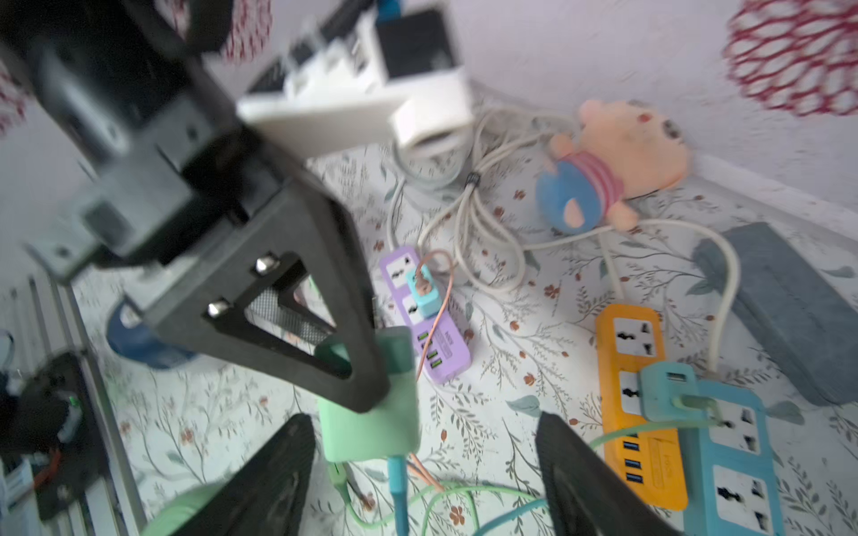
Compare the purple power strip at (448,358) and the blue power strip at (734,505): which one is closer to the gripper's fingertips?
Answer:
the purple power strip
Identify which of the pale green charger plug and the orange power strip at (645,458) is farther from the gripper's fingertips.
Answer:
the orange power strip
